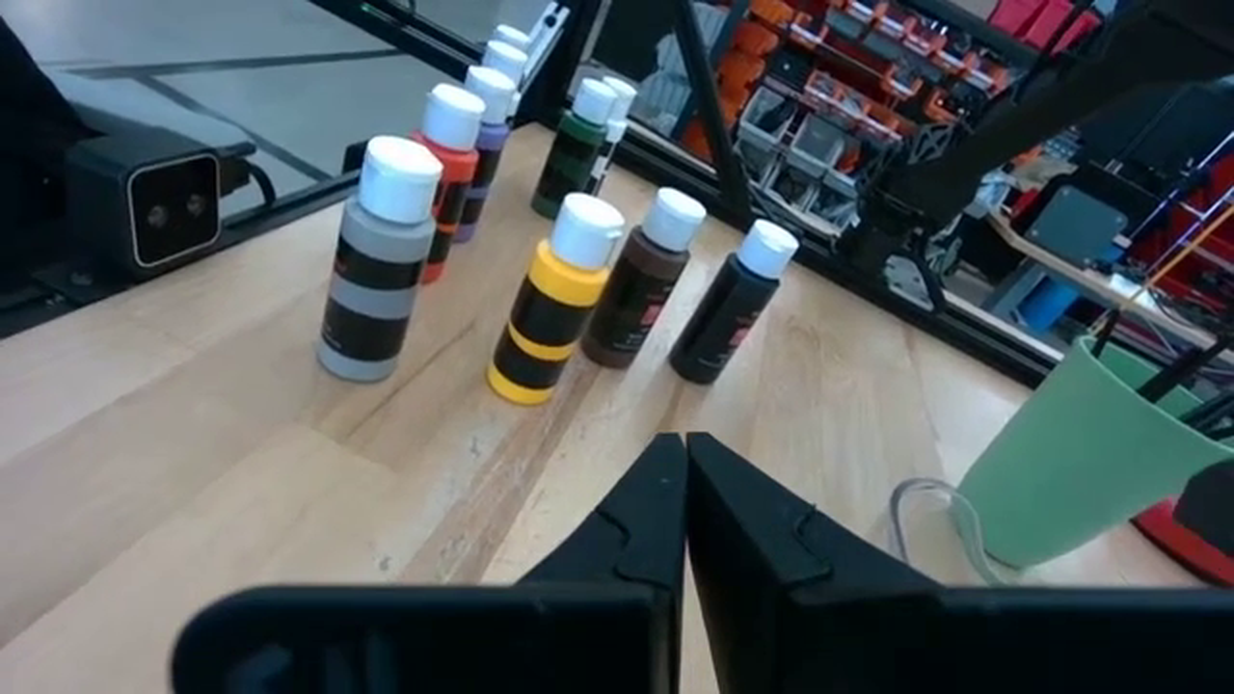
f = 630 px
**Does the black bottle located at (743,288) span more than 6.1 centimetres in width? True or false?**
False

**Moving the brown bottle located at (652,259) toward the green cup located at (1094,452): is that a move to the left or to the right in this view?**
right

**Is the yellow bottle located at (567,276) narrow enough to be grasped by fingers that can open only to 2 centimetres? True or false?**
False

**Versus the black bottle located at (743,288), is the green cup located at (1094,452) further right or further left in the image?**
right

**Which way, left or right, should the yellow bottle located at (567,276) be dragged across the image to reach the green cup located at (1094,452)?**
right

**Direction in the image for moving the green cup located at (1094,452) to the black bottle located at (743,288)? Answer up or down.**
up

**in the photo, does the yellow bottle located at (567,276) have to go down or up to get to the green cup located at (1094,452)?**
down

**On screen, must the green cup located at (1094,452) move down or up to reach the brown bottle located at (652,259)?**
up

